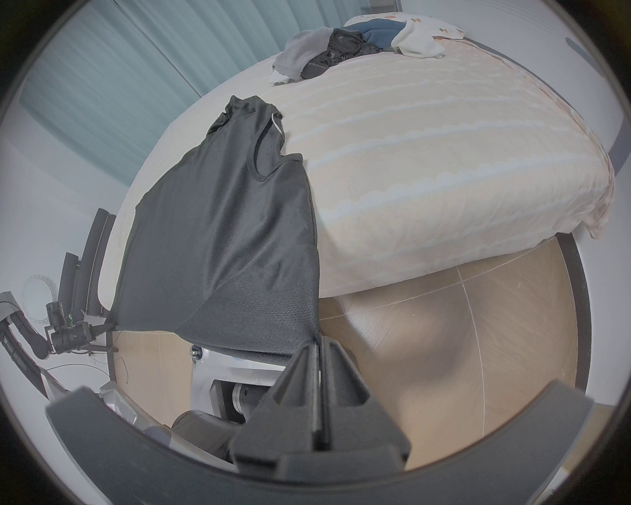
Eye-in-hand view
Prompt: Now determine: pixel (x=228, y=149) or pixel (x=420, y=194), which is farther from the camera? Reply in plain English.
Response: Probably pixel (x=228, y=149).

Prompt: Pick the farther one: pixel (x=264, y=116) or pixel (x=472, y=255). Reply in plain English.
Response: Probably pixel (x=264, y=116).

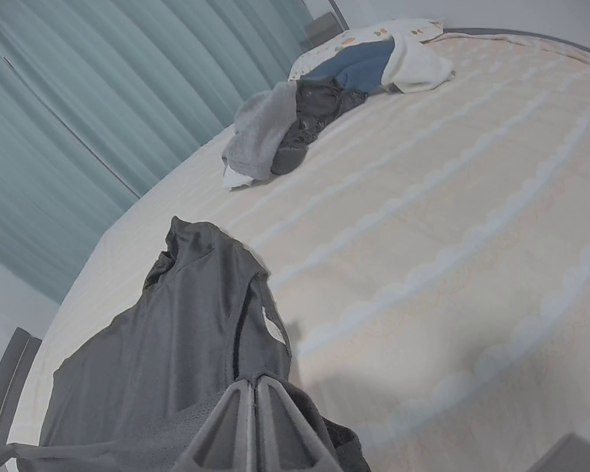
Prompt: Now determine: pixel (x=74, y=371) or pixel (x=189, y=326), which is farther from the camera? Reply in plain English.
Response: Probably pixel (x=74, y=371).

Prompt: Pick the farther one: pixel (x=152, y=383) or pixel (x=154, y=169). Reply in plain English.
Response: Probably pixel (x=154, y=169).

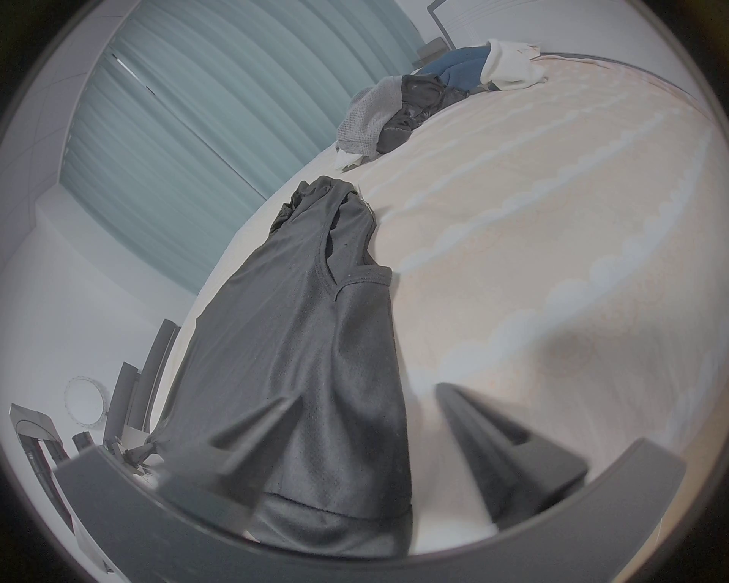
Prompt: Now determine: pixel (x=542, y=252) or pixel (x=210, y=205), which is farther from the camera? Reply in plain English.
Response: Probably pixel (x=210, y=205).

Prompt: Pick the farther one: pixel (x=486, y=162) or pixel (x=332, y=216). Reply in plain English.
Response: Probably pixel (x=332, y=216).

